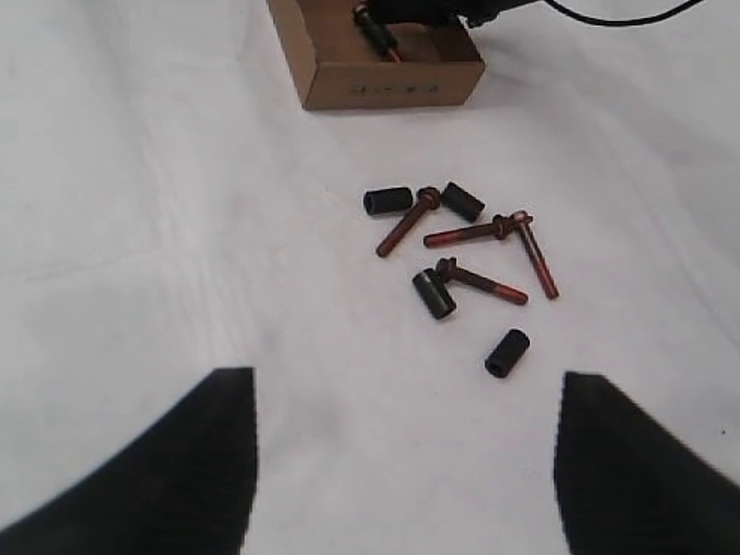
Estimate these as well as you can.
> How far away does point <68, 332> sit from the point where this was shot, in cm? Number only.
44.4
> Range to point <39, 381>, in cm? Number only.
42.8
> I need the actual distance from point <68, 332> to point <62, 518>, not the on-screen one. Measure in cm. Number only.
39.5
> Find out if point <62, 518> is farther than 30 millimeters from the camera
yes
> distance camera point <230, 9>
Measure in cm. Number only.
59.3
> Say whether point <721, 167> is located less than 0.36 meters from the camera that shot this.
no
